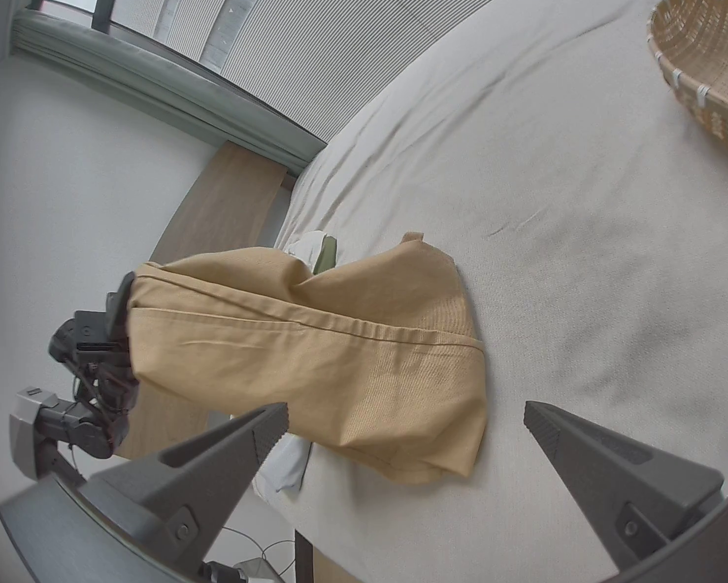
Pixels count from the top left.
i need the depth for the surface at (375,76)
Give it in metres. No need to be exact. 0.96
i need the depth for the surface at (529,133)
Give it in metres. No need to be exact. 0.25
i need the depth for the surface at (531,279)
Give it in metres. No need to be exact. 0.21
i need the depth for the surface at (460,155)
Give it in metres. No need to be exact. 0.35
